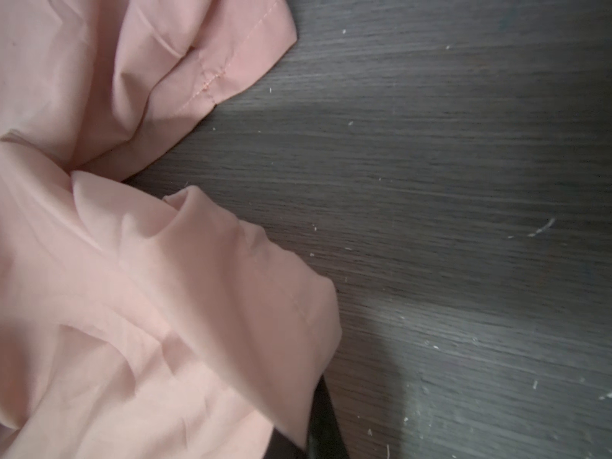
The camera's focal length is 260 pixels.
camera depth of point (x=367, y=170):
13.8 cm.
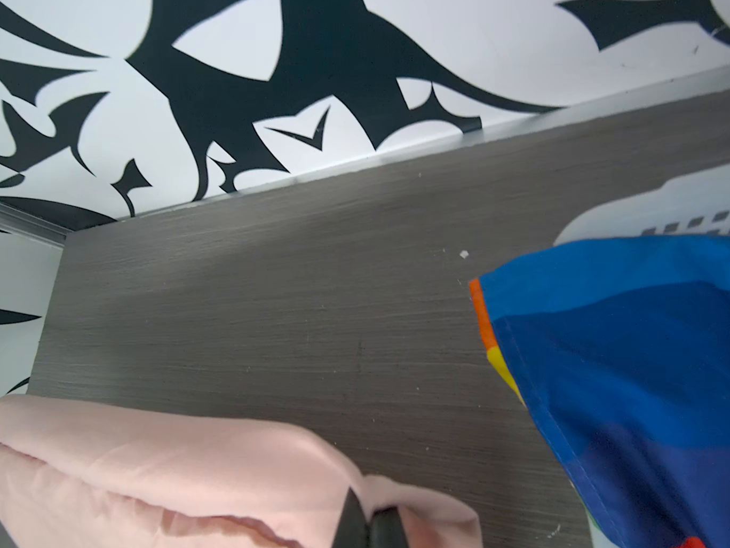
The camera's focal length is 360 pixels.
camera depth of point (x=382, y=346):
34.6 cm.
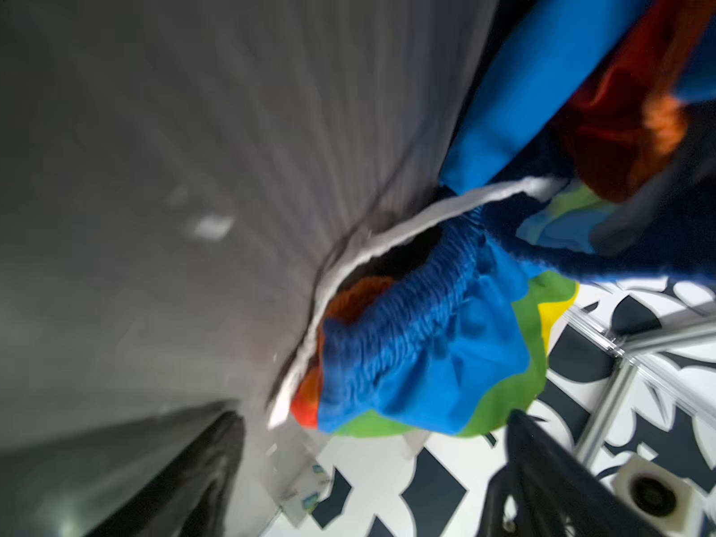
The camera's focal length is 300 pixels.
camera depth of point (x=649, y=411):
67.8 cm.
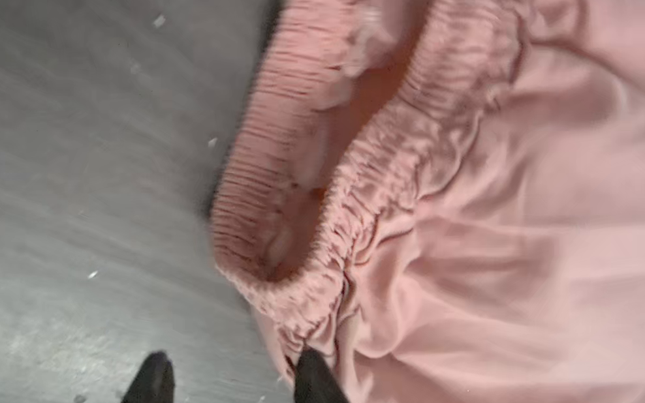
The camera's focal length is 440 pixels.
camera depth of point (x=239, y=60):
19.2 cm.
